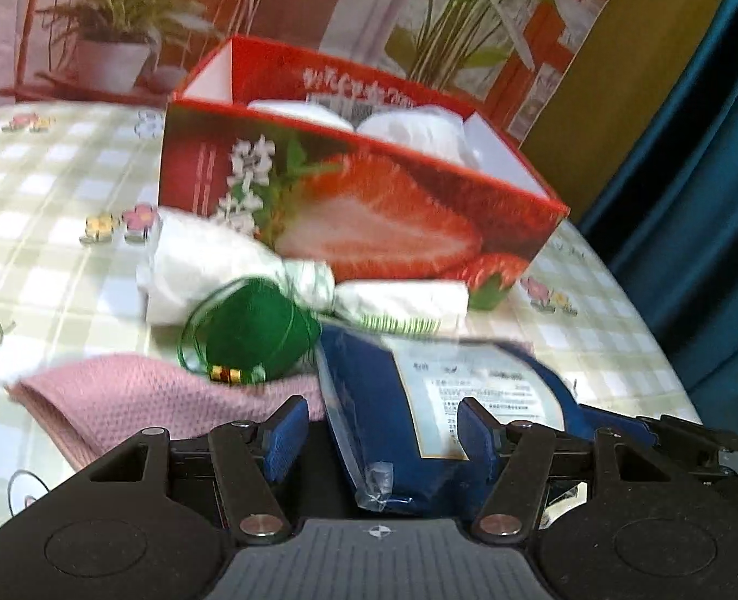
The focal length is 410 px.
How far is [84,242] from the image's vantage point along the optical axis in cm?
26.1

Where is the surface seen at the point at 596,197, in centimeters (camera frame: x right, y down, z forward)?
(50.1, -22.8, 78.1)

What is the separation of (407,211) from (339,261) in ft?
0.209

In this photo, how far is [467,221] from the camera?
29.3 centimetres

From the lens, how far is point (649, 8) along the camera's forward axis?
1.535ft

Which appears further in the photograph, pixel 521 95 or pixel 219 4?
pixel 521 95

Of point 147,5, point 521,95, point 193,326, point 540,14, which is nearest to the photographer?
point 193,326

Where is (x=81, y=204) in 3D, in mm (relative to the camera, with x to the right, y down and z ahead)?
(-251, -84, 285)

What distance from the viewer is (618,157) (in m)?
0.709

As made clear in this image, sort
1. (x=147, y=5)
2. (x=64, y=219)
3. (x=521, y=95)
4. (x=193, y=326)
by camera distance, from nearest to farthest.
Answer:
(x=193, y=326)
(x=64, y=219)
(x=147, y=5)
(x=521, y=95)

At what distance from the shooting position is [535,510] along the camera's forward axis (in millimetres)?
61

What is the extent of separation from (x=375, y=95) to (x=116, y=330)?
1.175ft

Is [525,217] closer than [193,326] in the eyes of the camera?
No

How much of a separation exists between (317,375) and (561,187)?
0.738 meters

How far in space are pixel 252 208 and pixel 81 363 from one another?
0.148 m

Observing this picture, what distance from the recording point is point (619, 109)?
0.631 metres

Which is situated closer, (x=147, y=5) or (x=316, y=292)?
(x=316, y=292)

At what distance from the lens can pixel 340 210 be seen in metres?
0.273

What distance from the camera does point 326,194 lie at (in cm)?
26.2

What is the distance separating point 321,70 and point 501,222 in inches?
10.32

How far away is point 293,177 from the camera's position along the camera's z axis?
24.9cm

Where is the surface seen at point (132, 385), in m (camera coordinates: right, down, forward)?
(-0.118, 0.042, 0.176)

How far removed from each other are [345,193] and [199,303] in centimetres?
11.7
